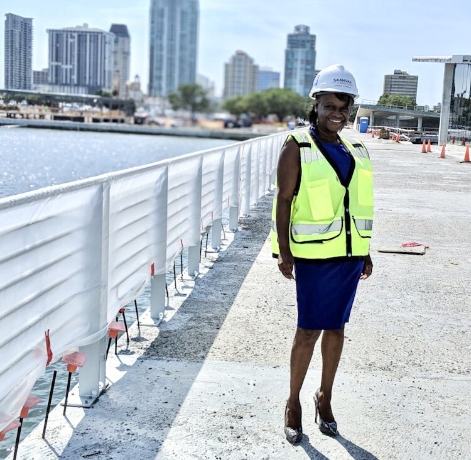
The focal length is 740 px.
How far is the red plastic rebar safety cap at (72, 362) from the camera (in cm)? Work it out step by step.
Edge pixels: (66, 365), (85, 356)
True size ~ 11.9 cm
Apparent size = sqrt((85 - 66)**2 + (365 - 356)**2) = 21 px
Depth = focal length * true size / apparent size = 740 * 11.9 / 21 = 419.3 cm
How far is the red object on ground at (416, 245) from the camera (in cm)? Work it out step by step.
Edge pixels: (401, 243), (428, 245)
True size ~ 35.5 cm
Apparent size = sqrt((428 - 401)**2 + (245 - 243)**2) = 27 px
Depth = focal length * true size / apparent size = 740 * 35.5 / 27 = 973.0 cm
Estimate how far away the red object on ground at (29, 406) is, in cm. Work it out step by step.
Edge pixels: (38, 397), (19, 417)
True size ~ 13.8 cm
Apparent size = sqrt((38 - 19)**2 + (417 - 397)**2) = 28 px
Depth = focal length * true size / apparent size = 740 * 13.8 / 28 = 364.7 cm
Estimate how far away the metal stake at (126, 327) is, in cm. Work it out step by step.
Edge pixels: (123, 311), (128, 342)
True size ~ 23.5 cm
Apparent size = sqrt((128 - 123)**2 + (342 - 311)**2) = 31 px
Depth = focal length * true size / apparent size = 740 * 23.5 / 31 = 561.0 cm
